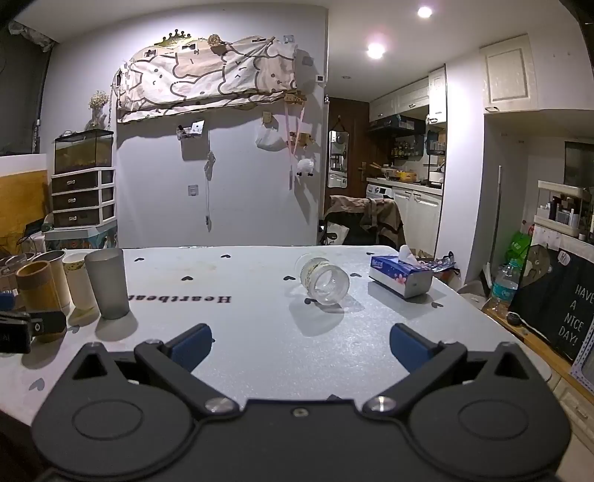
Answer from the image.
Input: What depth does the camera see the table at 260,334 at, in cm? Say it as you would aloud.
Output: Forty-one centimetres
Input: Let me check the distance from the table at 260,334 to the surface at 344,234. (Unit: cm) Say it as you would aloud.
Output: One hundred nine centimetres
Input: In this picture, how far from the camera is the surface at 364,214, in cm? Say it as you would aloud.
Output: One hundred forty-five centimetres
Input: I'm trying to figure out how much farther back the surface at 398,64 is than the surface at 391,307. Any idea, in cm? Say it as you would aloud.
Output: One hundred thirty-three centimetres
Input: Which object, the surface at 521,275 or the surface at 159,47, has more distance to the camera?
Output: The surface at 521,275
